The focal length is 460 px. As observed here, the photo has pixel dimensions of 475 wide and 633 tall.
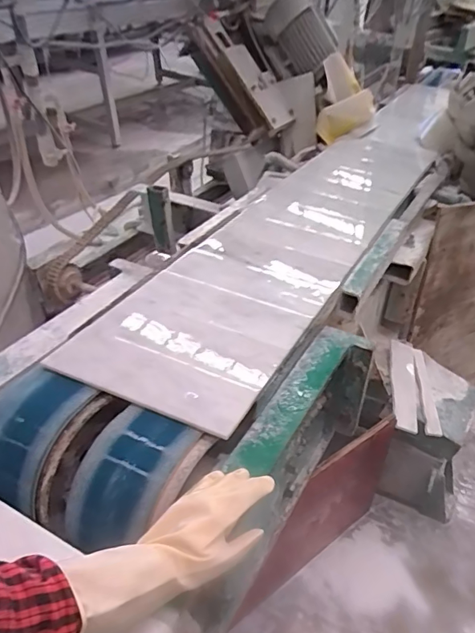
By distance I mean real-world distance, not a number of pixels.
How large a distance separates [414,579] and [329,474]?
1.520ft

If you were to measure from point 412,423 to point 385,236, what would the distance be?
0.443 m

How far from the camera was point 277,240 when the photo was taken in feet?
3.428

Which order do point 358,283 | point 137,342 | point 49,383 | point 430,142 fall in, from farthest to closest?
point 430,142 → point 358,283 → point 137,342 → point 49,383

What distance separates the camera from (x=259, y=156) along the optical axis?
1.617 m

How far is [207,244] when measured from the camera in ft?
3.269

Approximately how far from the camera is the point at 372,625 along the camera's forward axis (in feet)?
3.218

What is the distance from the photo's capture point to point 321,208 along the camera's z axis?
1224 millimetres

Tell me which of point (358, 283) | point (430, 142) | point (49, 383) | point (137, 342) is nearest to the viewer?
point (49, 383)

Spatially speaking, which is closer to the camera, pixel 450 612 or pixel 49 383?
pixel 49 383

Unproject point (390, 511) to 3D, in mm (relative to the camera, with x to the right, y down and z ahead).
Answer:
(471, 597, 1248)

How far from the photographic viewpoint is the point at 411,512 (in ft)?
4.093

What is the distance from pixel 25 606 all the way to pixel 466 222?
4.056 feet

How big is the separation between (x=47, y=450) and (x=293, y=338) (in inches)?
15.41

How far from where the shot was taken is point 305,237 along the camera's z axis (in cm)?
107.6

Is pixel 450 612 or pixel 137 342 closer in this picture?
pixel 137 342

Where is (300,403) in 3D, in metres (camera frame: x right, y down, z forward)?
(0.097, 0.137, 0.668)

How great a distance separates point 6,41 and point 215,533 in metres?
2.231

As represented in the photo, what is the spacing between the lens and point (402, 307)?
128.7 centimetres

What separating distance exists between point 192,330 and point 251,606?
29.17 inches

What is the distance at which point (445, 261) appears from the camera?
123.4 cm

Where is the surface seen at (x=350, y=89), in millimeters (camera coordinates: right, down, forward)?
(379, -680, 1630)
